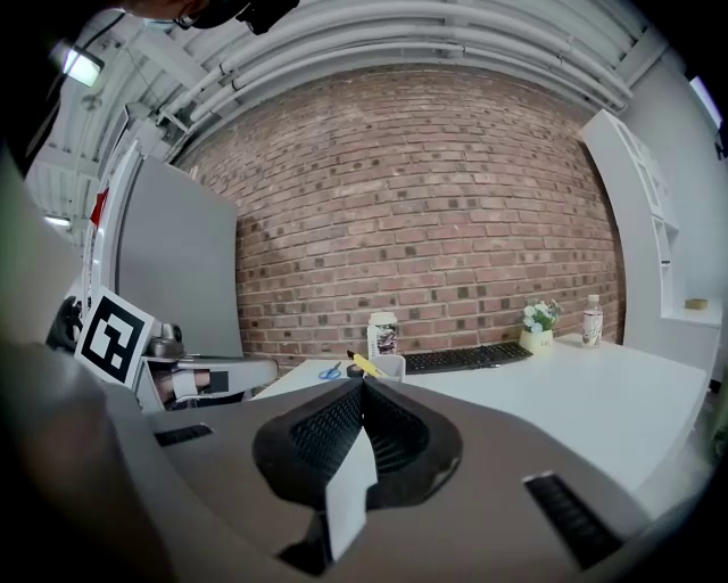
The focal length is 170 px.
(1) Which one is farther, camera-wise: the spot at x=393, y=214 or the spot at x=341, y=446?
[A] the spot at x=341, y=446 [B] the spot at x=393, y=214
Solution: [B] the spot at x=393, y=214
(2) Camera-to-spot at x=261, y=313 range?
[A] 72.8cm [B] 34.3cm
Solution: [A] 72.8cm
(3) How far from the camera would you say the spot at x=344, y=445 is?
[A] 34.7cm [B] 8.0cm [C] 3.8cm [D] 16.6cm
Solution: [B] 8.0cm
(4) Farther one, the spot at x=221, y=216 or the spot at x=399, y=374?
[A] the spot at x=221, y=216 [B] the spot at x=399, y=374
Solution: [A] the spot at x=221, y=216
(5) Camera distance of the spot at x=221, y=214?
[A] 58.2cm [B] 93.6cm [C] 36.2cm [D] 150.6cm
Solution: [A] 58.2cm
